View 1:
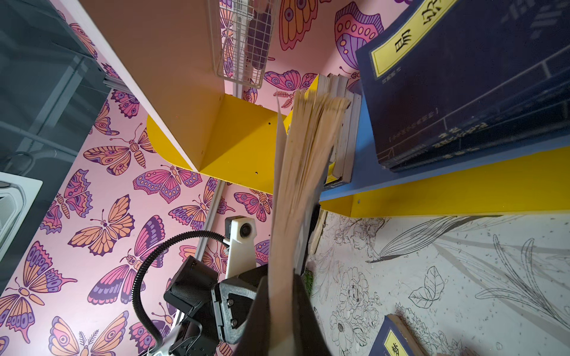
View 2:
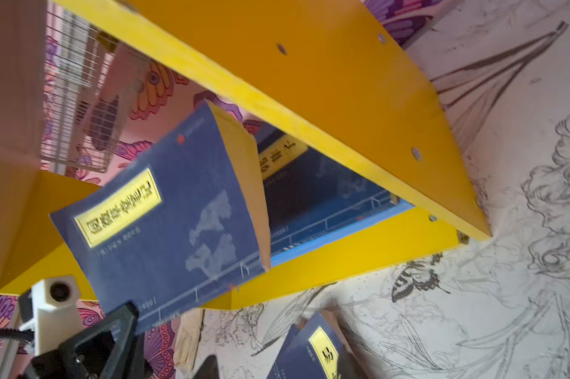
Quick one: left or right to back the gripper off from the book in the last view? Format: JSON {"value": "right"}
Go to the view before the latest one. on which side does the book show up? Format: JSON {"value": "right"}
